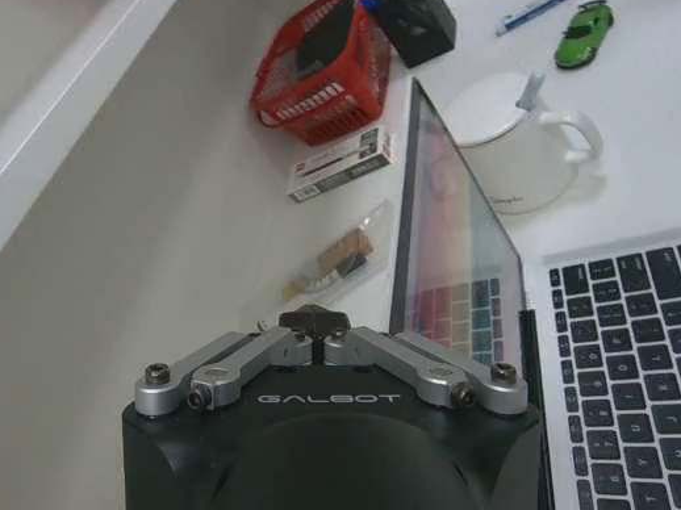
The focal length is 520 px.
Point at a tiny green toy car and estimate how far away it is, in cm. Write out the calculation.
Location: (583, 37)
Edge pixels: (569, 26), (600, 44)
Apparent size = sqrt((600 - 569)^2 + (44 - 26)^2) = 36 px
True size: about 3.8 cm
Depth = focal length * true size / apparent size = 520 * 3.8 / 36 = 54.9 cm
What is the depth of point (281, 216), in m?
0.711
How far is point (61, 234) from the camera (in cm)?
47.4
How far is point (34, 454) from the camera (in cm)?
40.5
